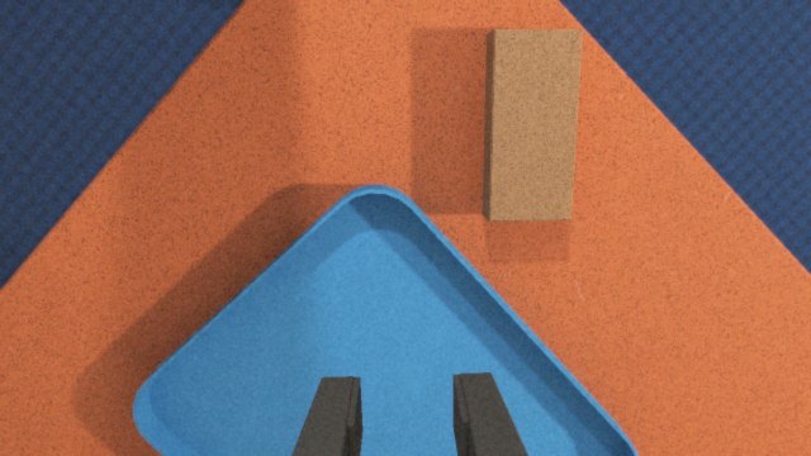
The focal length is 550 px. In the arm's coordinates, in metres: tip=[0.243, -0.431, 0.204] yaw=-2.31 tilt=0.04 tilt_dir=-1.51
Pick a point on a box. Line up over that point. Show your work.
Box: pixel (530, 123)
Spot straight below the gripper: (392, 222)
Gap right in the picture ≈ 0.072 m
Gap up in the picture ≈ 0.055 m
Picture right, in the arm's axes = (cos(yaw), sin(yaw)) = (cos(-2.31), sin(-2.31)) = (-0.674, -0.739)
Picture up, in the arm's axes = (-sin(yaw), cos(yaw)) = (0.739, -0.674)
Move = gap right × picture right + gap up × picture up = 0.072 × (-0.674, -0.739) + 0.055 × (0.739, -0.674) = (-0.008, -0.090) m
New position = tip + move = (0.243, -0.431) + (-0.008, -0.090) = (0.235, -0.521) m
Distance to move = √((-0.008)² + (-0.090)²) = 0.090 m
Lined up already (within 0.02 m)? 0.090 ≥ 0.02, so no
